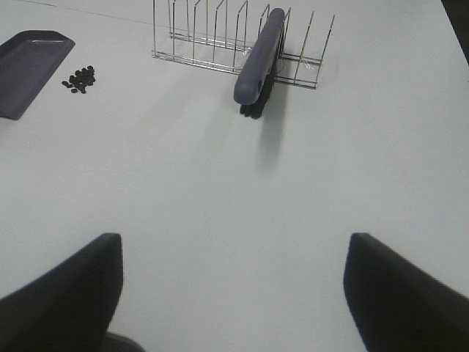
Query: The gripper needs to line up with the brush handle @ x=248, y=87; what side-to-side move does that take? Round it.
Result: Right: 0.02 m.
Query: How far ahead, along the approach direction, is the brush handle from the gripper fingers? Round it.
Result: 0.29 m.
